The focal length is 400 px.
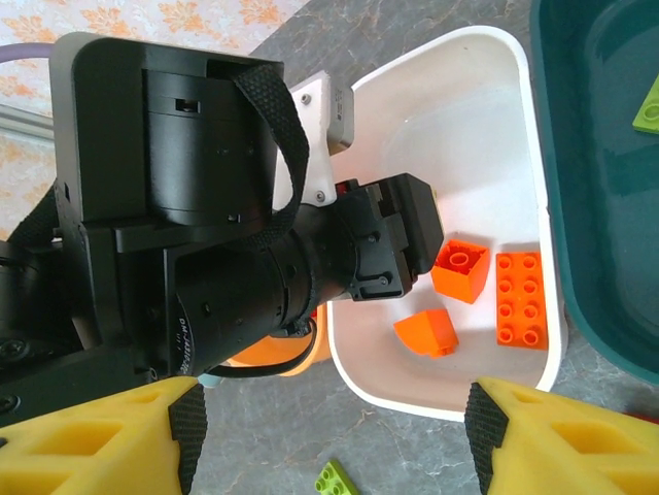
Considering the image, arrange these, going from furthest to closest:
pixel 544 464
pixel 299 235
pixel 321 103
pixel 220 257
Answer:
pixel 321 103
pixel 299 235
pixel 220 257
pixel 544 464

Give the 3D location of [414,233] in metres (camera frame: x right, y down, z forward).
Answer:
(0.044, -0.006, 0.218)

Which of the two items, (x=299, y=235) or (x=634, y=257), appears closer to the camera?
(x=299, y=235)

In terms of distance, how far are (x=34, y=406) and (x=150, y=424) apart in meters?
0.059

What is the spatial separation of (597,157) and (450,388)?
0.582 feet

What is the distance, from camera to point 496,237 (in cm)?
29.2

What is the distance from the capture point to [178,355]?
0.438 feet

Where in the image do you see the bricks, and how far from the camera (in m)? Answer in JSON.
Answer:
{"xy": [523, 299], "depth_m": 0.266}

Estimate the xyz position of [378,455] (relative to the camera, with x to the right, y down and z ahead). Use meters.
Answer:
(0.039, 0.183, 0.347)

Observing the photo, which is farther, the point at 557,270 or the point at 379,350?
the point at 379,350

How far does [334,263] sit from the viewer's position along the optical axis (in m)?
0.198

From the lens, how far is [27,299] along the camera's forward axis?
11.2 centimetres

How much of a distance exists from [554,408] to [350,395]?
12.68 inches

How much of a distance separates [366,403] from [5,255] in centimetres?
30.8

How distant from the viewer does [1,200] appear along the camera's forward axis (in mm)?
613

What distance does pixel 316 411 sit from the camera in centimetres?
40.3

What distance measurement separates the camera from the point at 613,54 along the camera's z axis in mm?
251

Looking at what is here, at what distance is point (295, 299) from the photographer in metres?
0.175
